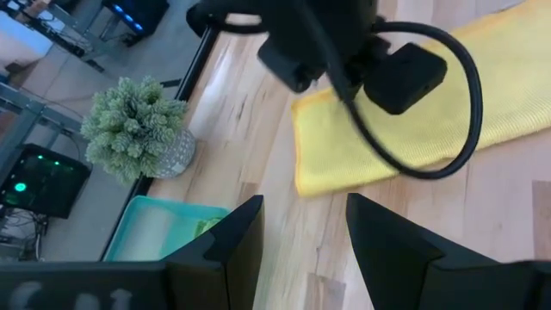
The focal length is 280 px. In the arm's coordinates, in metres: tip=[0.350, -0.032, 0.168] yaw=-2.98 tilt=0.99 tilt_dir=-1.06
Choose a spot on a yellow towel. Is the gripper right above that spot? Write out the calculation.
Yellow towel: at (505, 40)
Going straight down, the gripper lands at: (384, 274)
Offset right in the image ≈ 0.160 m
Offset up in the image ≈ 0.204 m
Image right, in the arm's axes = (cos(yaw), sin(yaw)) = (cos(-2.98), sin(-2.98)) = (-0.987, -0.161)
Image up, in the arm's axes = (-sin(yaw), cos(yaw)) = (0.161, -0.987)
Move = offset right × image right + offset up × image up = 0.160 × (-0.987, -0.161) + 0.204 × (0.161, -0.987) = (-0.125, -0.227) m
Target = tip + move = (0.350, -0.032) + (-0.125, -0.227) = (0.225, -0.259) m
Length of the move = √((-0.125)² + (-0.227)²) = 0.259 m
Lined up (within 0.02 m)? 0.259 ≥ 0.02, so no
